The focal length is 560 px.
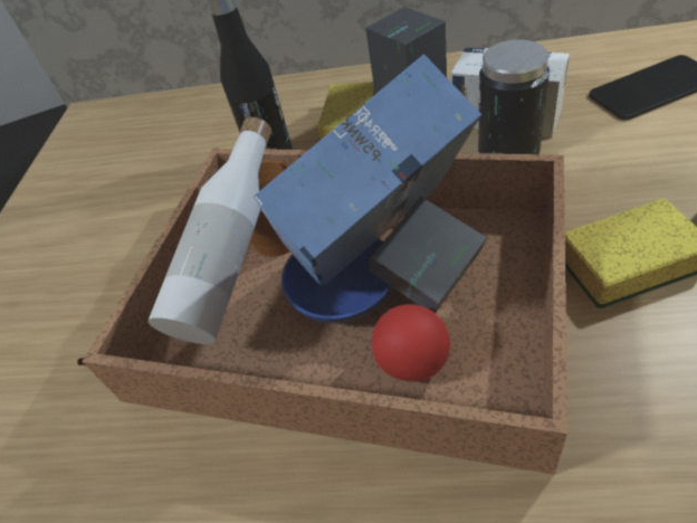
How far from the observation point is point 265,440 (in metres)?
0.49

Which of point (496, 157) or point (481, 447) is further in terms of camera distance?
point (496, 157)

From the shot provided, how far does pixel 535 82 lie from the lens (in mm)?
589

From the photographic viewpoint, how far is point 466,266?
503 mm

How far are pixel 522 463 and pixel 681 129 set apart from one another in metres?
0.48

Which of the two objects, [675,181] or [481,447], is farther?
[675,181]

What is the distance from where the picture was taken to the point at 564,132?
70.5 centimetres

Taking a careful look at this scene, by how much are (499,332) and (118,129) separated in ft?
2.23

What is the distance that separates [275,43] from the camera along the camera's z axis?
872 mm

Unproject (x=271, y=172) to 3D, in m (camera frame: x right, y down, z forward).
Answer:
(-0.087, -0.101, 0.629)

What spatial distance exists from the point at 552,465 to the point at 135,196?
2.001ft

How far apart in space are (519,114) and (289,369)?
1.210ft

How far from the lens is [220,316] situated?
487 millimetres

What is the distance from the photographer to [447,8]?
823 millimetres

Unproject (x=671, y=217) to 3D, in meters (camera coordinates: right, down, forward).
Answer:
(0.313, -0.043, 0.539)

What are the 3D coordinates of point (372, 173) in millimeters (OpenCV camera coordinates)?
(17, -61, 384)

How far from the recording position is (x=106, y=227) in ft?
2.38

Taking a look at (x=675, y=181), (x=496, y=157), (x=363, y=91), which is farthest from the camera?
(x=363, y=91)

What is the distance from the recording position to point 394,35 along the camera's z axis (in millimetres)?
661

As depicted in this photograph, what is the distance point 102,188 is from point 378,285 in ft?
1.48

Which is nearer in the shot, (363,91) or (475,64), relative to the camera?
(475,64)

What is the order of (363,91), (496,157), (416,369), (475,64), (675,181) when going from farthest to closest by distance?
(363,91), (475,64), (675,181), (496,157), (416,369)

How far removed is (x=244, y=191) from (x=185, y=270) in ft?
0.31
